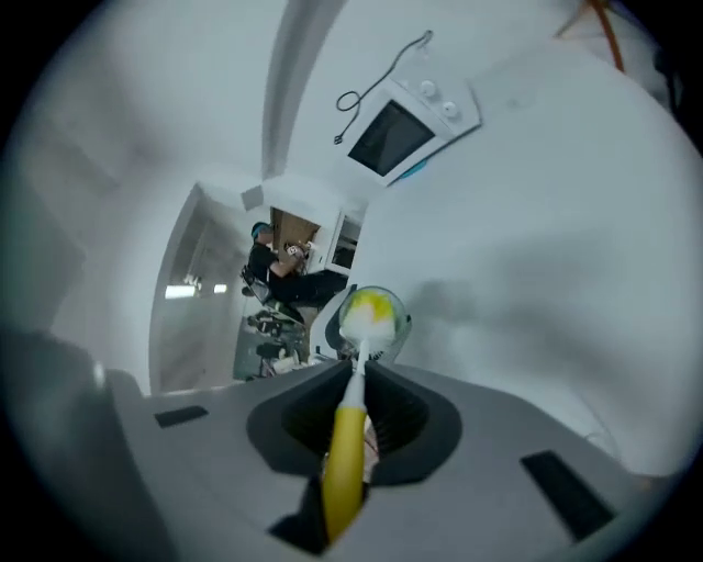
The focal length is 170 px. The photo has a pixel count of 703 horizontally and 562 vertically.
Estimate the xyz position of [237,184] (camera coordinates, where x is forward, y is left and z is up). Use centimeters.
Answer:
(114.3, 102.6, 81.3)

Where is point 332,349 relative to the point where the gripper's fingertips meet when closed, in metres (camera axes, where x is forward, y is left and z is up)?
(0.099, 0.025, -0.039)

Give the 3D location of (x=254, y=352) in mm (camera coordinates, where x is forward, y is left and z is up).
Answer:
(4294, 3072, -2222)

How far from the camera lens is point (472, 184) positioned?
29.1cm

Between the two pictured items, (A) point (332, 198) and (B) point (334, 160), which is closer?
(B) point (334, 160)

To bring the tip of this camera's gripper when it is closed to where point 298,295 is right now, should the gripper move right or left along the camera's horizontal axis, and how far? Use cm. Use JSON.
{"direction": "left", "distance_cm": 55.0}

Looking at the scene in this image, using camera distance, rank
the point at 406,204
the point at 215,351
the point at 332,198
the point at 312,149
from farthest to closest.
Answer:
the point at 215,351 > the point at 332,198 > the point at 312,149 > the point at 406,204

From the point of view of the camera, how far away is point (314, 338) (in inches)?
8.26

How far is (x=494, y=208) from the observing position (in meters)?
0.24

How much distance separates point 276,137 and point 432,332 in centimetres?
144.3

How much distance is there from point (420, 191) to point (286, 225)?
97.86 inches

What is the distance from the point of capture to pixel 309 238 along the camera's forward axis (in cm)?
282.7

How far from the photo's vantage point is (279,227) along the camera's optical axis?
2.61 m

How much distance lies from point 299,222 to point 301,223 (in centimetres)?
3.8

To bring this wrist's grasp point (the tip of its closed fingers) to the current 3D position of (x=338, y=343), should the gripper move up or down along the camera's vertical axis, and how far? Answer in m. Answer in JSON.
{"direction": "down", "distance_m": 0.035}

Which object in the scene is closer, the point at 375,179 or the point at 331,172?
the point at 375,179

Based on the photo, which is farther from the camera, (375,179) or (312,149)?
(312,149)

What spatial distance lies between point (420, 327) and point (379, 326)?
214mm

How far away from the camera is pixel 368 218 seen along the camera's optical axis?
0.73m

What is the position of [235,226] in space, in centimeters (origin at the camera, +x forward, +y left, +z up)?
(277.0, 237.9, 103.1)

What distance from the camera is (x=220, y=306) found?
164.08 inches

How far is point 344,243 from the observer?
84.09 inches

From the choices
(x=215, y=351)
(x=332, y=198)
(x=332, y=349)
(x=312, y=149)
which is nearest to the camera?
(x=332, y=349)

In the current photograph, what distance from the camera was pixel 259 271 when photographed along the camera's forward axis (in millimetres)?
1393

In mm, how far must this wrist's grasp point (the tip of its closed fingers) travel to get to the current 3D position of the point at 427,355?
259

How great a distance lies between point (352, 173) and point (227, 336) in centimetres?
567.4

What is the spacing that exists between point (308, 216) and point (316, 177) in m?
0.49
